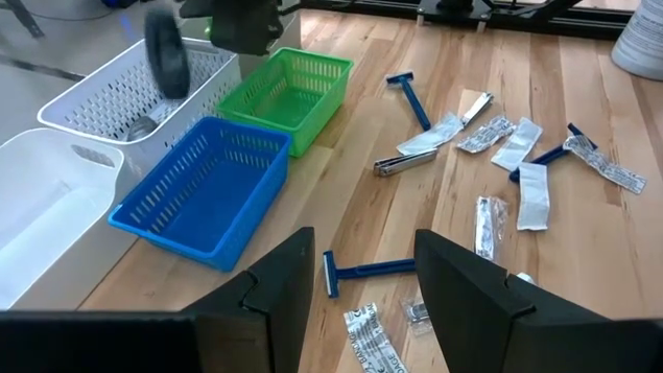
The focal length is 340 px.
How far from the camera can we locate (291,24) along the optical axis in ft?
1.73

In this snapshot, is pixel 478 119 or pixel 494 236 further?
pixel 478 119

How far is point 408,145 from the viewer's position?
0.41m

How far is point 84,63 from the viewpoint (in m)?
2.43

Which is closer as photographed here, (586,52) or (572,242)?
(572,242)

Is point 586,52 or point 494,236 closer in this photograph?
point 494,236

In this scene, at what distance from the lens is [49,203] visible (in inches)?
14.56

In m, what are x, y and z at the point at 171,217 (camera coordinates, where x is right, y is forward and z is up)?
(-0.166, 0.351, -0.033)

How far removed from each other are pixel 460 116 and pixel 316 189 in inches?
8.67

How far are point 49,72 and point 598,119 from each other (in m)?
3.11

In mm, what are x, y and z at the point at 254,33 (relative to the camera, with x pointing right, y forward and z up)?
(-75, 331, 149)

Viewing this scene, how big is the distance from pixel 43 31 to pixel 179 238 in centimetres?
359.3

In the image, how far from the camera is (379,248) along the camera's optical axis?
32.3 centimetres

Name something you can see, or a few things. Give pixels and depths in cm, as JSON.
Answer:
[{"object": "basket", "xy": [105, 101], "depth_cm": 41.3}, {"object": "blue razor", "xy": [363, 270], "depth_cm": 30.3}, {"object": "metal clipper", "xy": [405, 163], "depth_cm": 38.1}]

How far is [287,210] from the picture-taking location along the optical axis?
358mm

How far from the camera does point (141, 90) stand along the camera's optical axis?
17.86 inches

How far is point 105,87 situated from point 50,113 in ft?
0.23

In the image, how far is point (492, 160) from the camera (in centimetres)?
38.6
